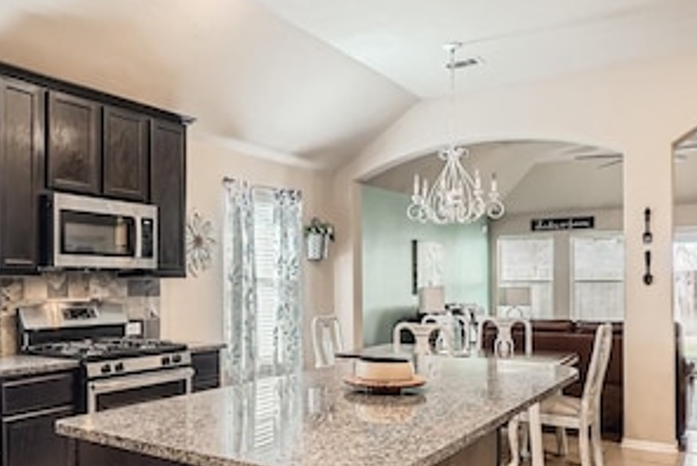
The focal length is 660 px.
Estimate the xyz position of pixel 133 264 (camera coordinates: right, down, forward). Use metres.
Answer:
(-1.42, 0.21, 4.16)

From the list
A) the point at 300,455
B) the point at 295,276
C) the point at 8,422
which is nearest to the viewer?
the point at 300,455

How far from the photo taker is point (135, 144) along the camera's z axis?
14.0ft

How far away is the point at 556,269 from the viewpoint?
10.9m

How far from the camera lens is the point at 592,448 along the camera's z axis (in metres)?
4.96

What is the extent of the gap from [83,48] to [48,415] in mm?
2163

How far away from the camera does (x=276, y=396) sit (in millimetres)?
2364

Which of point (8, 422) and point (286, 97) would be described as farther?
point (286, 97)

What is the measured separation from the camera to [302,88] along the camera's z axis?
5420 millimetres

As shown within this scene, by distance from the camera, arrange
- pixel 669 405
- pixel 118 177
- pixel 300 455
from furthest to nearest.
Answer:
pixel 669 405 → pixel 118 177 → pixel 300 455

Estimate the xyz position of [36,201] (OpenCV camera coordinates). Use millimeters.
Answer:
(-1786, -180, 3576)

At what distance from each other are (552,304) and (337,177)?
17.3ft

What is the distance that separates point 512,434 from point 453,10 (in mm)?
2941

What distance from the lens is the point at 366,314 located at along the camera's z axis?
289 inches

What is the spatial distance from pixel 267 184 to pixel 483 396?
4.09 m

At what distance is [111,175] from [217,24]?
1.19 meters

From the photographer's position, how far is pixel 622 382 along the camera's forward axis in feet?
18.0

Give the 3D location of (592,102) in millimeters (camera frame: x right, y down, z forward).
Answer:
(1887, -1008, 5745)

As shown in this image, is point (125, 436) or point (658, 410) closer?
point (125, 436)

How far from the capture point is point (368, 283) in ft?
24.6

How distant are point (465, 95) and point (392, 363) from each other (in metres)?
4.25

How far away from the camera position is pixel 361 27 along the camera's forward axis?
4726 millimetres

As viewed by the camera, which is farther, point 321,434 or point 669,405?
point 669,405
